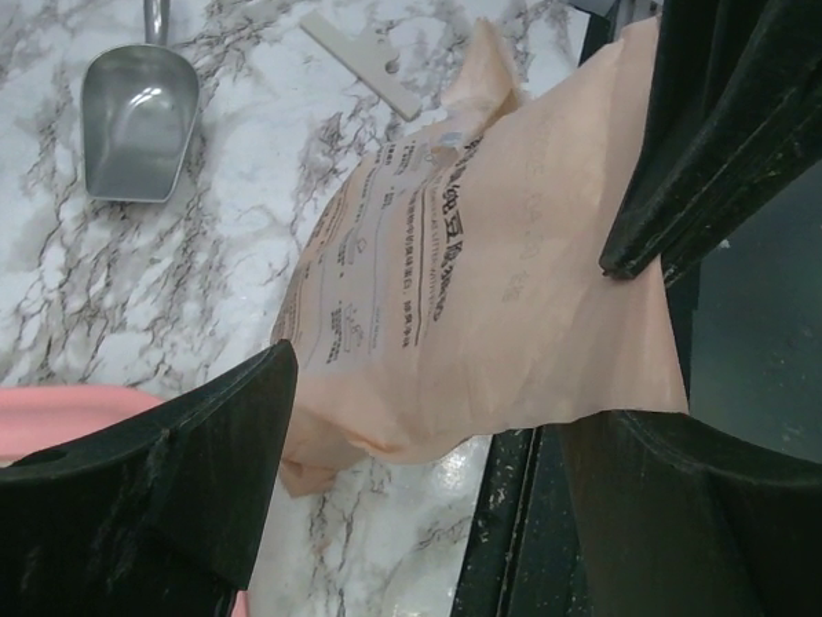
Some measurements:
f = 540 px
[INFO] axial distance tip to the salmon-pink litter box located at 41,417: 3.1 cm
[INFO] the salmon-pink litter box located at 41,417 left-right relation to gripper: left
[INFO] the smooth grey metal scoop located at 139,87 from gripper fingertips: 41.4 cm
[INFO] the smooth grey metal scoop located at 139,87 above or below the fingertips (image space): above
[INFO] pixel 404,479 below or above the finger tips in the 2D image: below
